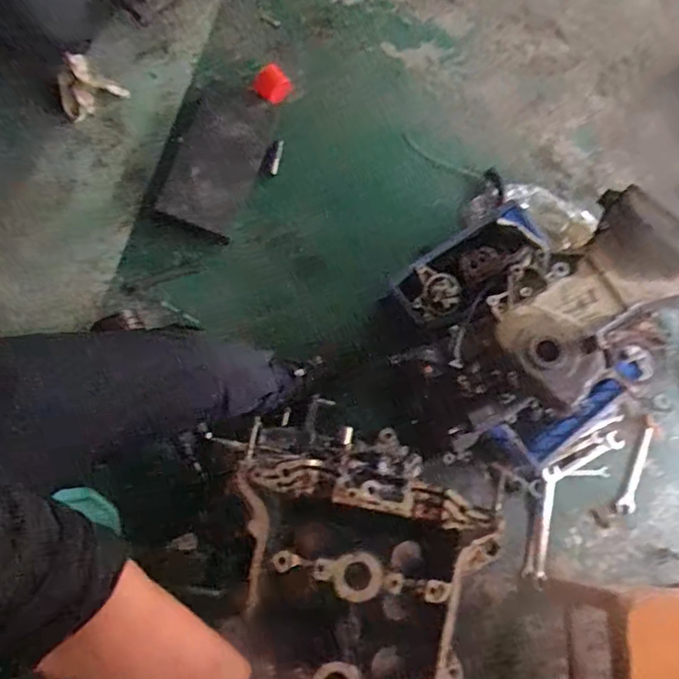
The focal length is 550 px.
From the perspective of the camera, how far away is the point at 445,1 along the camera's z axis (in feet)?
4.33

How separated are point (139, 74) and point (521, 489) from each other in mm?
1124

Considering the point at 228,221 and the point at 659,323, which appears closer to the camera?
the point at 659,323

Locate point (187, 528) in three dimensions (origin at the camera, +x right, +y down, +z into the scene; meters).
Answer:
(-0.131, 0.163, 0.476)

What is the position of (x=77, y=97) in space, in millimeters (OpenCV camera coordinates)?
(-505, -465, 1068)

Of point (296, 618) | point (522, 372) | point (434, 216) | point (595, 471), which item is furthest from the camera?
point (434, 216)

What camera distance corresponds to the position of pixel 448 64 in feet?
4.13

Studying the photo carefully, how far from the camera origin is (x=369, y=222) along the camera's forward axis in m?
1.25

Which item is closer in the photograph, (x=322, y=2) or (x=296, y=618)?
(x=296, y=618)

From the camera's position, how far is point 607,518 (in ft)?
3.55

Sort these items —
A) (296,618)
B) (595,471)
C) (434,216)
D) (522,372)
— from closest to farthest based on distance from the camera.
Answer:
1. (296,618)
2. (522,372)
3. (595,471)
4. (434,216)

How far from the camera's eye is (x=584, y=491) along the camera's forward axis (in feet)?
3.57

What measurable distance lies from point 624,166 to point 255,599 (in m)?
1.32

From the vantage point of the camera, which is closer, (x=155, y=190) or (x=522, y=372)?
(x=522, y=372)

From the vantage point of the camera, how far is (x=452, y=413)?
0.92m

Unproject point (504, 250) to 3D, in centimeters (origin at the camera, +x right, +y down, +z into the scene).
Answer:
(31.9, -17.2, 107.3)

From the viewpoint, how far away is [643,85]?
1347 mm

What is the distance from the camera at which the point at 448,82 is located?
1.27 m

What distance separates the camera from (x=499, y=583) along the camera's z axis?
1.03m

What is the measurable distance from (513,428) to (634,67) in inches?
39.40

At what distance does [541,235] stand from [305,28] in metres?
0.73

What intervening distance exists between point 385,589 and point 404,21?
1.36 meters

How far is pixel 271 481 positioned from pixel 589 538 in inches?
33.41
